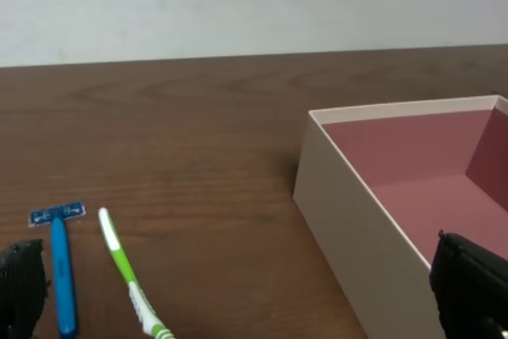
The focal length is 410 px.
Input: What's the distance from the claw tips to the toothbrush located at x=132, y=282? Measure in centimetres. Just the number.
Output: 20.6
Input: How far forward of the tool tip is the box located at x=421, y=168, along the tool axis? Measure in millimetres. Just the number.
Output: 255
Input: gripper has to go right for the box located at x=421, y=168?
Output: yes
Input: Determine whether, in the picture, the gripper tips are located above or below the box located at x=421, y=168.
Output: below
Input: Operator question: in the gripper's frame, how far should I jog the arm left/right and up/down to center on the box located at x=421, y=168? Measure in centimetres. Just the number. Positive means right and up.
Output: [18.2, -14.4]
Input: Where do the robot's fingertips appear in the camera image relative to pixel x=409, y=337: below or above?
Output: above
